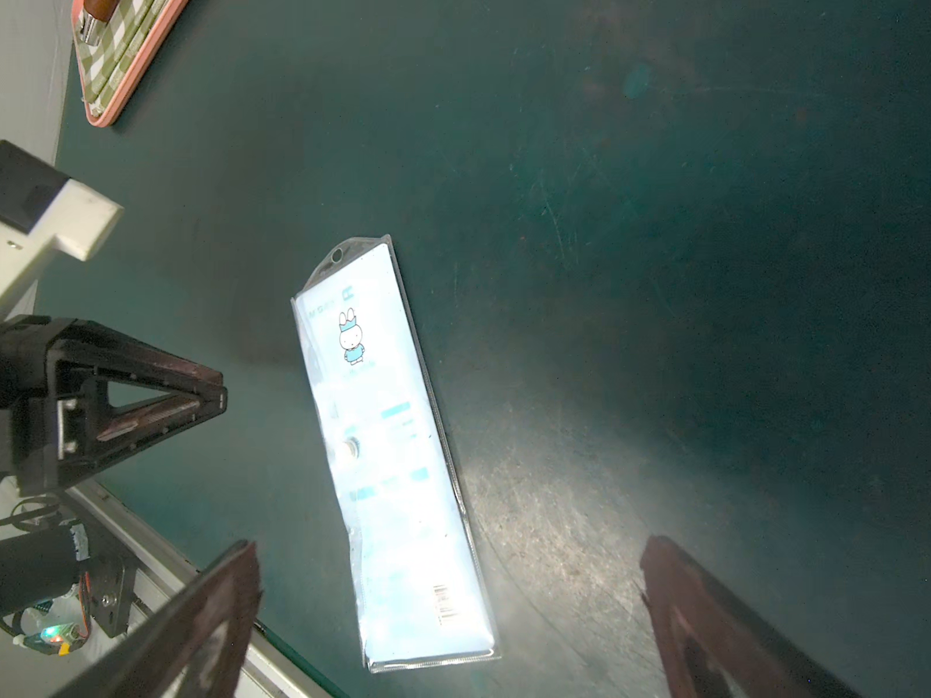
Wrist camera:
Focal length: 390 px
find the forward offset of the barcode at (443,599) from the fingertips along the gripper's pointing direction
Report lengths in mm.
Roughly 70 mm
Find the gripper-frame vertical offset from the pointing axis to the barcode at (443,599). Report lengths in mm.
124 mm down
